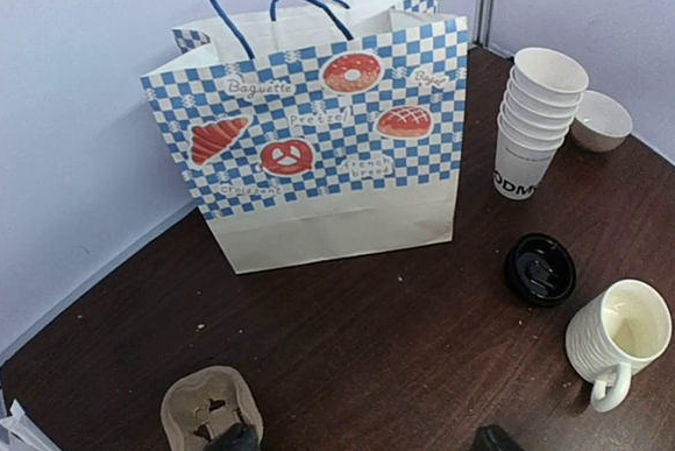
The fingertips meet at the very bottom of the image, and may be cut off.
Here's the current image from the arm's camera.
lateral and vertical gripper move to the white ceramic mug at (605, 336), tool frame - 22.9 centimeters to the right, 12.5 centimeters down
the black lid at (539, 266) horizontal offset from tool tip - 20.6 centimeters to the right
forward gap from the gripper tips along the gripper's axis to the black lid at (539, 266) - 32.5 centimeters
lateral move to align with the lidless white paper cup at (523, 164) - 19.3 centimeters to the right
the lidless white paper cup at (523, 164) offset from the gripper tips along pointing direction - 38.9 centimeters
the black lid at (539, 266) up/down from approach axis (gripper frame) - 11.7 centimeters down
